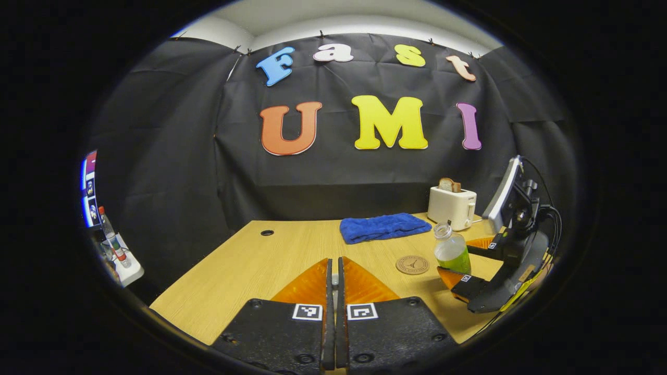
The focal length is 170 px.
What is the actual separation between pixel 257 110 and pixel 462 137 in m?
1.01

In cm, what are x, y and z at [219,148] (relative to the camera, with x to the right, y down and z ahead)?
(-57.7, -25.0, 68.4)

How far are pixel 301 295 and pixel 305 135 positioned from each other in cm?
69.8

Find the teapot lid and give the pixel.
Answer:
(335, 279)

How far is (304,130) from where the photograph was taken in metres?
0.68

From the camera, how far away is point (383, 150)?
65.3 centimetres

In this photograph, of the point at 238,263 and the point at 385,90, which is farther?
the point at 385,90

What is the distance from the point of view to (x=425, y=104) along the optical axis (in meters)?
0.58

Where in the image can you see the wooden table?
(250,271)

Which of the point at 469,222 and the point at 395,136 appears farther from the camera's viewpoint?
the point at 395,136

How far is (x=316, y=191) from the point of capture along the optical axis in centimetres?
69.9

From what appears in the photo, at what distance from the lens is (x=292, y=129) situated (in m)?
0.68

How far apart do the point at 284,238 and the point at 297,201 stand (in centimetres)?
21.6

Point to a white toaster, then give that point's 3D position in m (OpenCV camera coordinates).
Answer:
(451, 207), at (0.412, 0.062, 0.468)

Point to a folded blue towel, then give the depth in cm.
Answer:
(383,227), 50.8 cm

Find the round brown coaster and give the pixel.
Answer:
[412,265]

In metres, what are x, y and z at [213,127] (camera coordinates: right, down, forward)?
(-0.620, -0.380, 0.647)

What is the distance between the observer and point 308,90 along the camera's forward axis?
655 mm

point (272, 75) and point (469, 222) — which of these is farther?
point (272, 75)

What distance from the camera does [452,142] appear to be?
0.59 m

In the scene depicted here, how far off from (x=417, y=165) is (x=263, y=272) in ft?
2.32

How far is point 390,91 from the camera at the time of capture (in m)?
0.60
